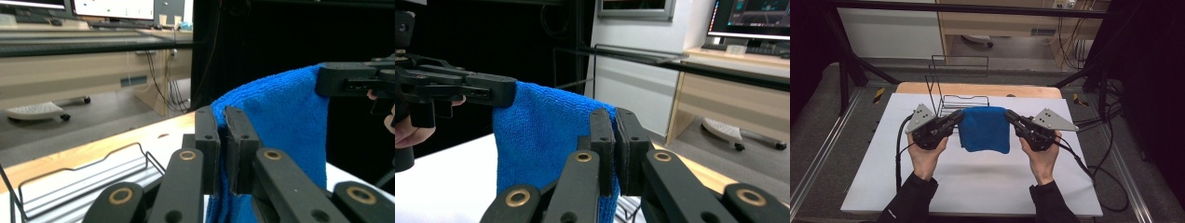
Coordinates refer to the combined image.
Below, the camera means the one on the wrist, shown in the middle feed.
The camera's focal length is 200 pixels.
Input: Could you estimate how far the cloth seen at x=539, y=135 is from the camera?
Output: 17 cm
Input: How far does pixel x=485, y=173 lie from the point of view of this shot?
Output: 43 cm
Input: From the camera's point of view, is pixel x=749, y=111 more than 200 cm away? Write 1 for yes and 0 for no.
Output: 0
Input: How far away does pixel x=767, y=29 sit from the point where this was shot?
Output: 131 cm
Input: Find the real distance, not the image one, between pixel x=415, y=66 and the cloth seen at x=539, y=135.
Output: 14 cm
